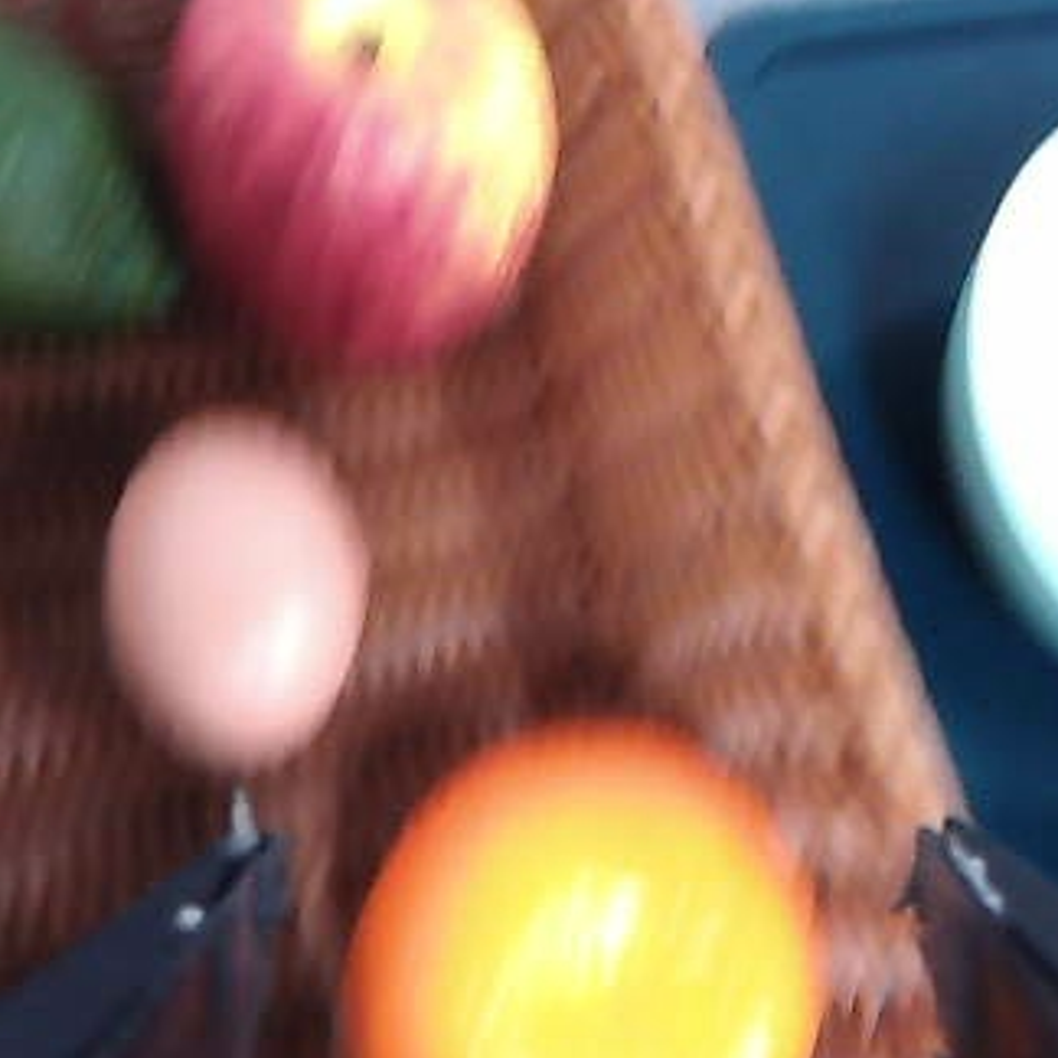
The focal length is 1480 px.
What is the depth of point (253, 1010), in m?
0.119
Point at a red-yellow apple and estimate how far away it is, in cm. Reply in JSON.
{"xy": [357, 83], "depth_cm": 25.1}
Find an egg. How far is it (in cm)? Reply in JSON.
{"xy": [233, 599], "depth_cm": 25.2}
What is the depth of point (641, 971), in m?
0.228
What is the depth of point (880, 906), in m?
0.256
